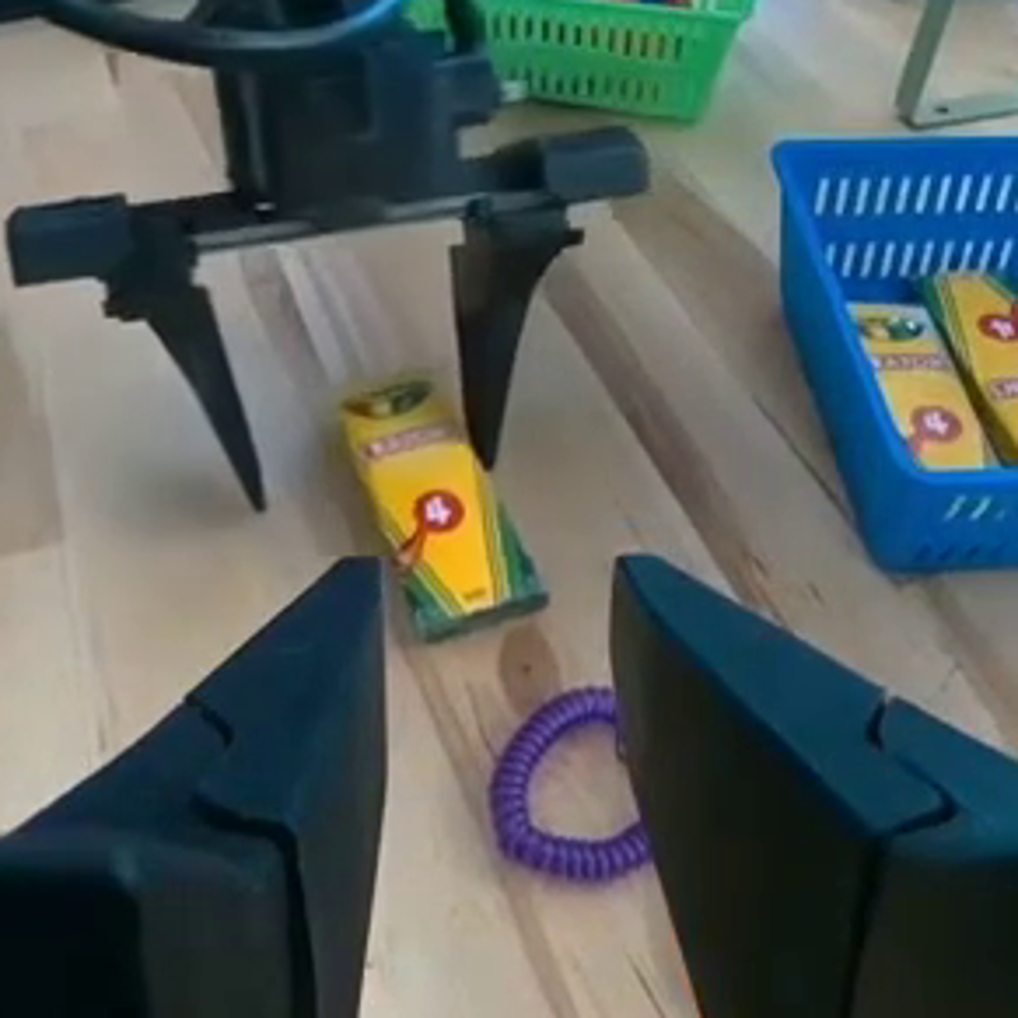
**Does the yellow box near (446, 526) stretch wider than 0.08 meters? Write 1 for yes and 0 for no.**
0

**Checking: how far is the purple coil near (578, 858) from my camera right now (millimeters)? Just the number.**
266

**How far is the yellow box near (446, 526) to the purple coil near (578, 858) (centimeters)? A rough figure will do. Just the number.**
10

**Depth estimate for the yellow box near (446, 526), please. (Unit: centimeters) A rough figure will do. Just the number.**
32

